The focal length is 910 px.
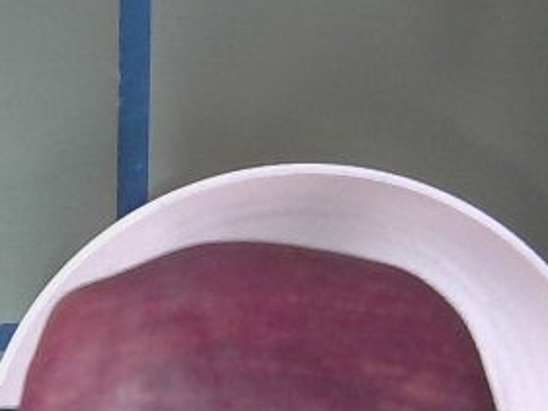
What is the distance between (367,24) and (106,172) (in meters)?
0.094

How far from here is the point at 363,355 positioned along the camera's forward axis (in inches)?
4.95

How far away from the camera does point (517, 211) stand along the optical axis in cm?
30.3

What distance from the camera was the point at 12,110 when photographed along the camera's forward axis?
28.2 centimetres

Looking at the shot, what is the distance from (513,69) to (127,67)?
0.121m

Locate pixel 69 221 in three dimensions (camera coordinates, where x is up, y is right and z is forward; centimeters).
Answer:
(-0.5, -6.6, 28.9)

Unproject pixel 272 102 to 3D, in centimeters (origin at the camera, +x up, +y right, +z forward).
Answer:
(3.2, -0.1, 29.0)

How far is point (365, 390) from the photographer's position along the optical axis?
0.122 metres

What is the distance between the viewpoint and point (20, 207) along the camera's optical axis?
28.6 cm

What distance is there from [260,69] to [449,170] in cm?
6.9

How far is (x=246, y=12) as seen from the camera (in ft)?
0.935

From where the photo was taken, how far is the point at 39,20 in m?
0.279

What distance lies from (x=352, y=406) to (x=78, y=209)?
0.606ft

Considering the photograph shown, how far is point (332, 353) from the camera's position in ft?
0.411

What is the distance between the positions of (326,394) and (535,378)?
0.194 meters

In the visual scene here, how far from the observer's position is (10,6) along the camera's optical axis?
277mm

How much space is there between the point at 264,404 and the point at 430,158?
18.9 centimetres

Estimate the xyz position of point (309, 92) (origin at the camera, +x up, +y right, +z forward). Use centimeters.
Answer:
(3.5, 1.1, 29.1)
